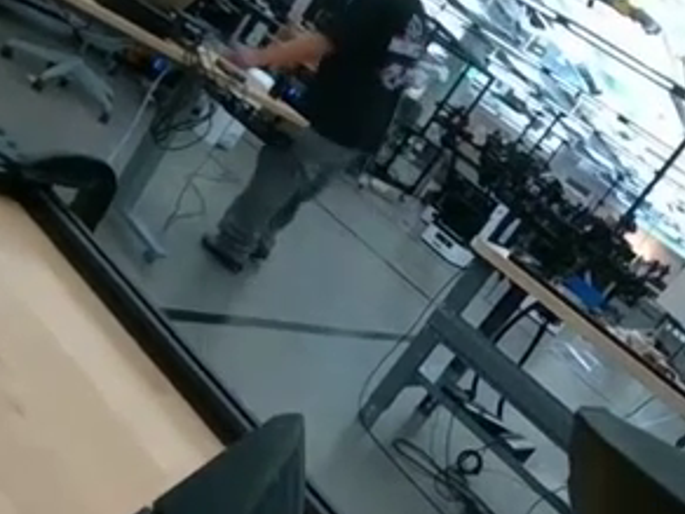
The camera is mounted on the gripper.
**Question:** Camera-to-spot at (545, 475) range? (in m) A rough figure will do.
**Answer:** 2.9 m

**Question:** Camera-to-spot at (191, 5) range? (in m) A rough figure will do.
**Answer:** 2.8 m

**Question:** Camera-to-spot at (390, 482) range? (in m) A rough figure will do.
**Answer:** 2.7 m

